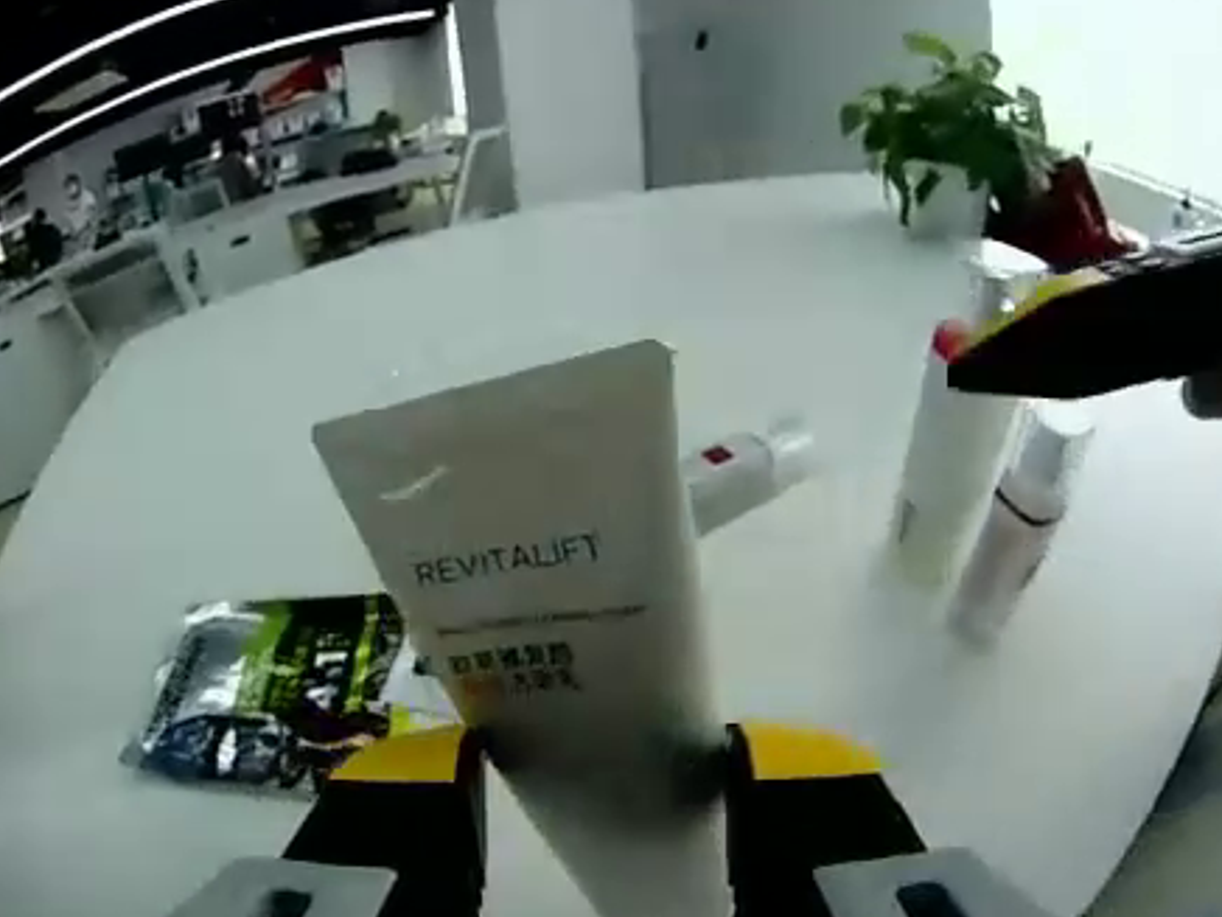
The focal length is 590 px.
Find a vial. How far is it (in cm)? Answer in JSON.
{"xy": [738, 466], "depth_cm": 32.4}
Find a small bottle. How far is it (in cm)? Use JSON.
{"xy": [1010, 545], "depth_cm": 19.4}
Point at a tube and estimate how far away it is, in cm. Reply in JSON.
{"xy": [547, 595], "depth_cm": 8.3}
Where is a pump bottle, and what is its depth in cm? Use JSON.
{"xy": [945, 433], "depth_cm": 22.4}
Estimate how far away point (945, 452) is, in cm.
22.8
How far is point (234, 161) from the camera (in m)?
3.234
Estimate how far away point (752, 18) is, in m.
2.405
